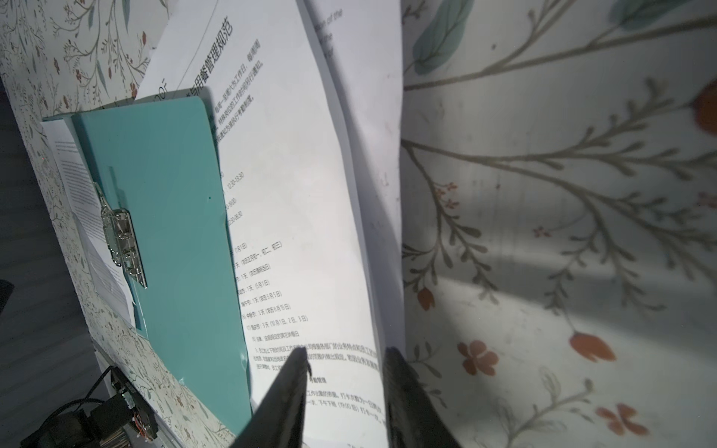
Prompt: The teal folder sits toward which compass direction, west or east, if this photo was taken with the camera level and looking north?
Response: west

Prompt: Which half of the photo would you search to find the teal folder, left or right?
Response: left

